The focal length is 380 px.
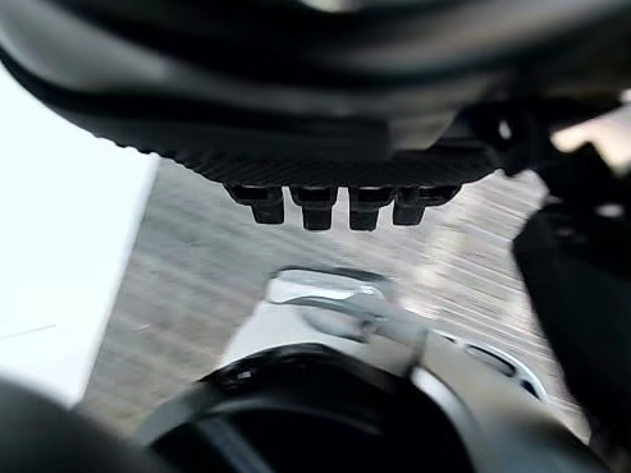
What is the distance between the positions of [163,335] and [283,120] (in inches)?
28.78

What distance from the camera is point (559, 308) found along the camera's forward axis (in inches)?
2.26

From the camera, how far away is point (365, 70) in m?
0.050

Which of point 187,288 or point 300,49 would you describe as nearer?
point 300,49

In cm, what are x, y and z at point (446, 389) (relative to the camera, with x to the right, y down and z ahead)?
(2.2, 2.6, 6.1)

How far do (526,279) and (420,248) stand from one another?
57.6 cm

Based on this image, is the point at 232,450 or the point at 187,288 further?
the point at 187,288

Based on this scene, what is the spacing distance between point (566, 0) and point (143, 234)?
2.403 ft

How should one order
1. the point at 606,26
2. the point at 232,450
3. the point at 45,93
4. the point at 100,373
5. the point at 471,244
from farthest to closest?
the point at 100,373 → the point at 471,244 → the point at 232,450 → the point at 45,93 → the point at 606,26

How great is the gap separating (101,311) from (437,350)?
0.729m

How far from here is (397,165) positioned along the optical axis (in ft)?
0.233

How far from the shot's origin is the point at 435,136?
59mm

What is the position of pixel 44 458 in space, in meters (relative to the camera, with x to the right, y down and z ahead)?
(-0.041, 0.034, 0.057)

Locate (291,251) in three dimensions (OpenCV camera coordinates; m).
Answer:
(-0.041, 0.026, 0.653)

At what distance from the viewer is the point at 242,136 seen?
0.203 ft

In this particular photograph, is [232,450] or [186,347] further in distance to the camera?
[186,347]

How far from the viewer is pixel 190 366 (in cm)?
70.1

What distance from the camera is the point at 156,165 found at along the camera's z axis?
68.8 centimetres

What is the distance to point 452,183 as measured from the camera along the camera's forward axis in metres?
0.076

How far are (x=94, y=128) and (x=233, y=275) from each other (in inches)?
24.46

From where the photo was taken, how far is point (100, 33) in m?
0.052

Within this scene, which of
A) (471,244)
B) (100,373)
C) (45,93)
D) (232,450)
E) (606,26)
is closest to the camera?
(606,26)

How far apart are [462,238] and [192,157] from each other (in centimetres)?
58.2
